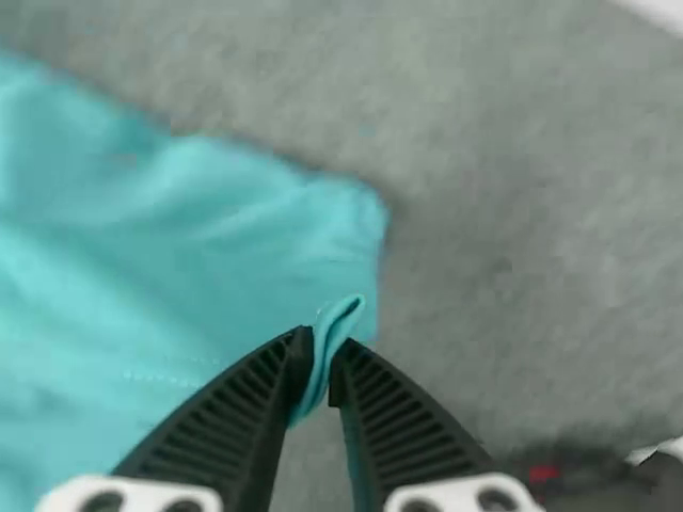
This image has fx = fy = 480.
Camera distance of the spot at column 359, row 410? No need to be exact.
10 centimetres
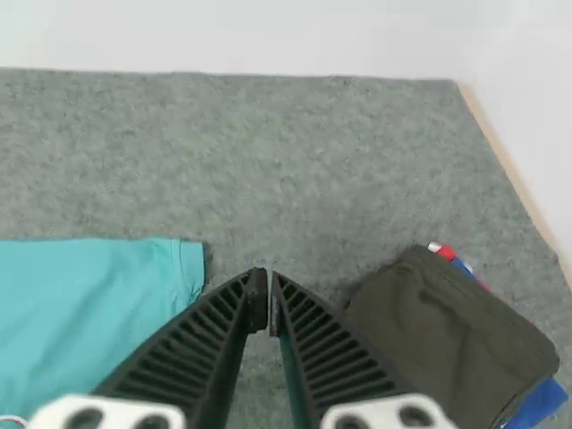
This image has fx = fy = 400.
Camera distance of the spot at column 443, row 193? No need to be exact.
50 centimetres
